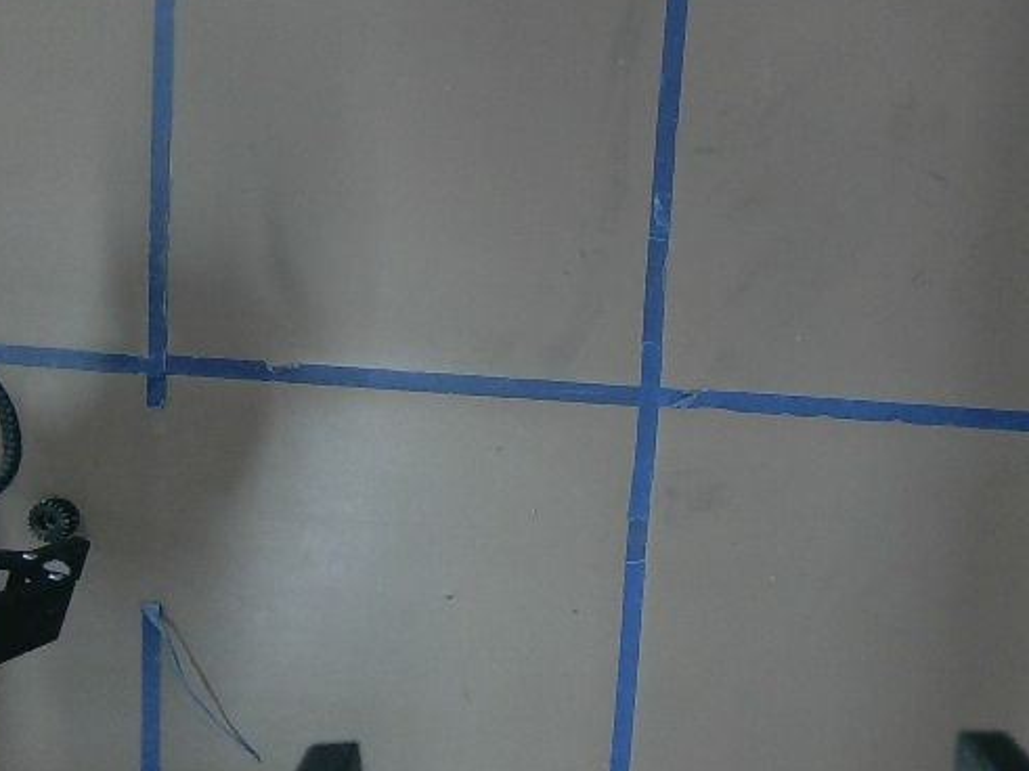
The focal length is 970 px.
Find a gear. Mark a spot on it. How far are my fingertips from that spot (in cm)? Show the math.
Where the fingertips would meet: at (652, 759), depth ≈ 16.0 cm
Gear: at (53, 518), depth ≈ 49.4 cm
Ahead = object depth − fingertip depth = 49.4 − 16.0 = 33.4 cm
Right of the fingertips ≈ -27.9 cm
Down from the fingertips ≈ -0.2 cm
Straight-line distance = √(ahead² + right² + down²) = √(33.4² + (-27.9)² + (-0.2)²) = 43.5 cm
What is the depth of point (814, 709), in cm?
50.0
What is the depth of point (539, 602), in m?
0.50
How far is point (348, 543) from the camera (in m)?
0.49
